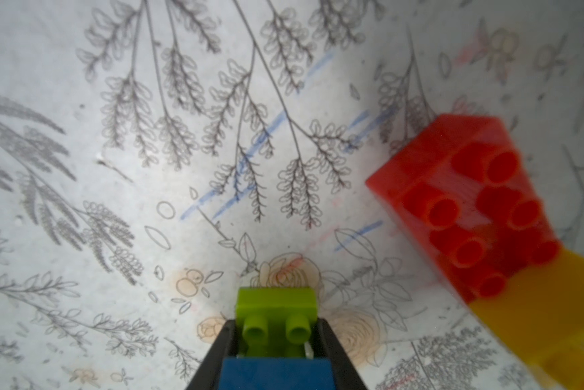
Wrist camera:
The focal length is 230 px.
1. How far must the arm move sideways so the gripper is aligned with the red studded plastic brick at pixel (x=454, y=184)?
4.7 cm to the right
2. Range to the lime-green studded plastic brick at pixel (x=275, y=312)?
~8.6 cm
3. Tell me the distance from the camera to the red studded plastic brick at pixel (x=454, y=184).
~6.1 cm
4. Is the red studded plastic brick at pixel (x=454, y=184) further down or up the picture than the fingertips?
up
